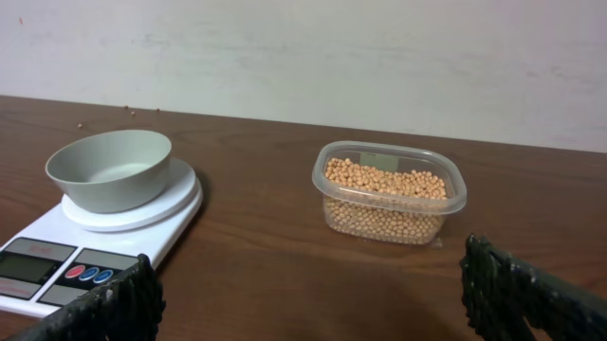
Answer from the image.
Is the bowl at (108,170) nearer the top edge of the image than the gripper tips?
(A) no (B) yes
B
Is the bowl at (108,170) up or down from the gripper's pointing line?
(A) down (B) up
A
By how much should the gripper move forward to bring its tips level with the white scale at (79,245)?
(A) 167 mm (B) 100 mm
A
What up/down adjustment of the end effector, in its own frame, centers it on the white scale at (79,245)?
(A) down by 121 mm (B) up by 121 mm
A
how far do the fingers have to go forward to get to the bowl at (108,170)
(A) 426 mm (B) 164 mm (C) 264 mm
C
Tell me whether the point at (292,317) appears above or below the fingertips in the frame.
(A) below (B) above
A
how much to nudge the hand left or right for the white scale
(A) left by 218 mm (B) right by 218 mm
A
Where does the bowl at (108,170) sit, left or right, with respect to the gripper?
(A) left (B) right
A
